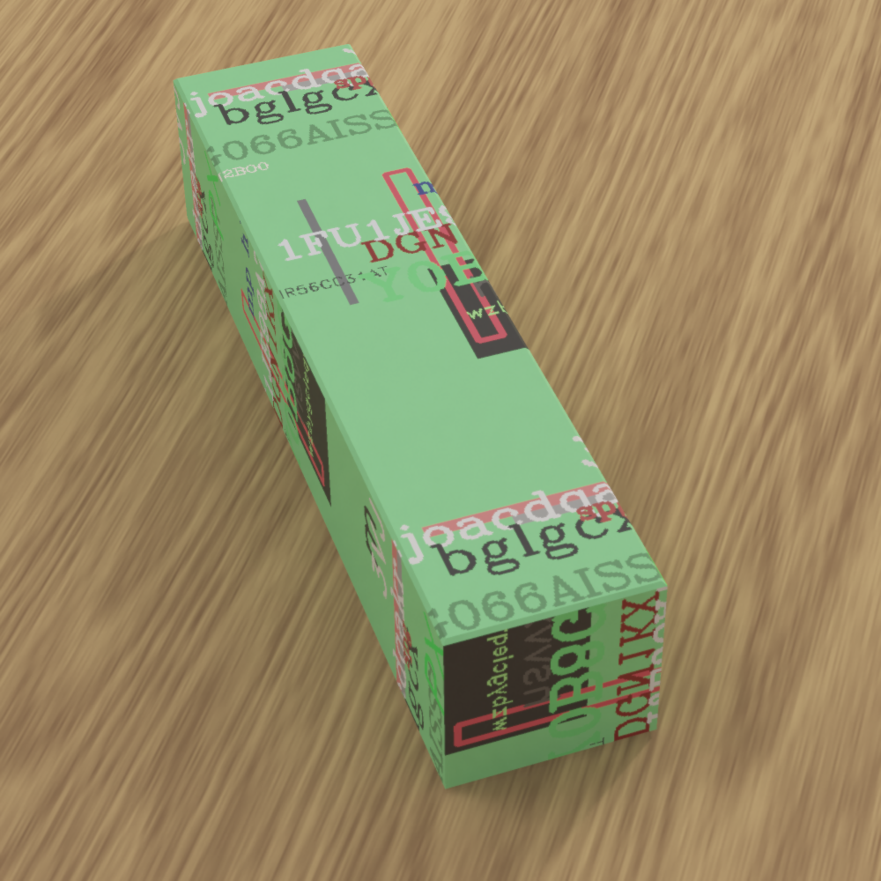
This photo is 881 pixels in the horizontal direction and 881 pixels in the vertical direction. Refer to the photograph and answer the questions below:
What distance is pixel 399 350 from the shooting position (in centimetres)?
45.9

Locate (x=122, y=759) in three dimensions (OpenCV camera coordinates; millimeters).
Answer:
(-58, 58, 436)

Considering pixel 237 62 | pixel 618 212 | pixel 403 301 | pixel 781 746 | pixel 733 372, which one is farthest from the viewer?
pixel 237 62

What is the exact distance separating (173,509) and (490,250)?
0.11 meters

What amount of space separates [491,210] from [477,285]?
86 millimetres

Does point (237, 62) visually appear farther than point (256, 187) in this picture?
Yes

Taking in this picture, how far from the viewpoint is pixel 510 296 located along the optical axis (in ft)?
1.75

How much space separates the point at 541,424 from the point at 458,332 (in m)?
0.03

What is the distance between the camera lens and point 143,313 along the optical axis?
1.740 ft

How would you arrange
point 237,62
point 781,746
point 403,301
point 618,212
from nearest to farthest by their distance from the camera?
point 781,746 < point 403,301 < point 618,212 < point 237,62

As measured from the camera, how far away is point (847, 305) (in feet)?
1.74

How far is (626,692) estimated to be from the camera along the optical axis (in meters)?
0.43

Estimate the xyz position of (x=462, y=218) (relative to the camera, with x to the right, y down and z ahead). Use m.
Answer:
(0.005, -0.052, 0.555)

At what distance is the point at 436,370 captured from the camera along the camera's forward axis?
455 millimetres

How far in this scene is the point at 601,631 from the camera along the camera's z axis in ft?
1.36

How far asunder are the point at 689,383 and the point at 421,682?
0.378 feet

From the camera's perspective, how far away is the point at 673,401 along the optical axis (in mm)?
507

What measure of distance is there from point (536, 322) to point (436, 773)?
129 millimetres

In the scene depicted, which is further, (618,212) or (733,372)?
(618,212)

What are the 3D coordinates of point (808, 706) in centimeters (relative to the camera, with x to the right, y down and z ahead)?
(6.8, 4.9, 44.4)

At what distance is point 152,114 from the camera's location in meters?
0.59

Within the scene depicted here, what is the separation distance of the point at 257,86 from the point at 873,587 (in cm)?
17.4

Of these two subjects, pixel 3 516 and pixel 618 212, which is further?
pixel 618 212
